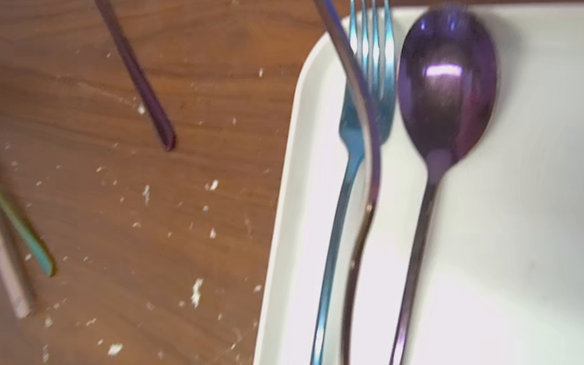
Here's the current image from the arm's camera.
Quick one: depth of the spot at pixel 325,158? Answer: Around 7.9 inches.
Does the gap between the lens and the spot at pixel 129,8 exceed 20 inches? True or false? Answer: False.
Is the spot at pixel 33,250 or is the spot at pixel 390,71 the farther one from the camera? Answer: The spot at pixel 33,250.
